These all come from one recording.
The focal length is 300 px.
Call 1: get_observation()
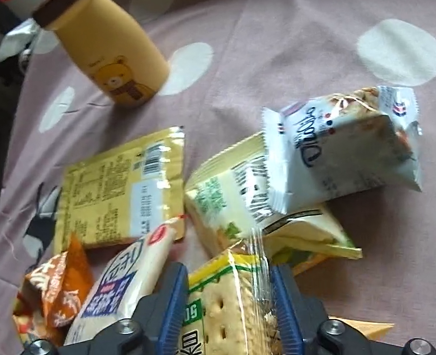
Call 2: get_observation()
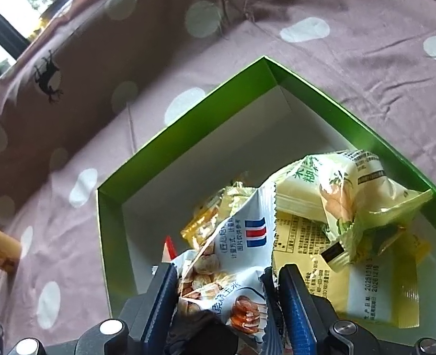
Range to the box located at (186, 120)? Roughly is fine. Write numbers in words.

twenty-five centimetres

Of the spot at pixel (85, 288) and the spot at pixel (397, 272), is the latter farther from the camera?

no

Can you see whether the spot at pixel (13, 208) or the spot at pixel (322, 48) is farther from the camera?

the spot at pixel (13, 208)

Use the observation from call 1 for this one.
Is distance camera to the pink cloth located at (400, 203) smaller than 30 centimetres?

yes

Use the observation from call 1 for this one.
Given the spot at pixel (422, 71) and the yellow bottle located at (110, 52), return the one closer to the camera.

the spot at pixel (422, 71)

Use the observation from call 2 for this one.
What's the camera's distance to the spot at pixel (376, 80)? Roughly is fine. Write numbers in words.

twenty-six centimetres

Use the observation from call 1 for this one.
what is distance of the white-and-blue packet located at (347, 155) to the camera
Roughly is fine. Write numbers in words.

eleven centimetres

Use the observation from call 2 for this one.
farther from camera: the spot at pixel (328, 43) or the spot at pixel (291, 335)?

the spot at pixel (328, 43)

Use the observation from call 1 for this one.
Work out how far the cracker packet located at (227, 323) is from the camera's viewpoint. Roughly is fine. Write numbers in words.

nine centimetres

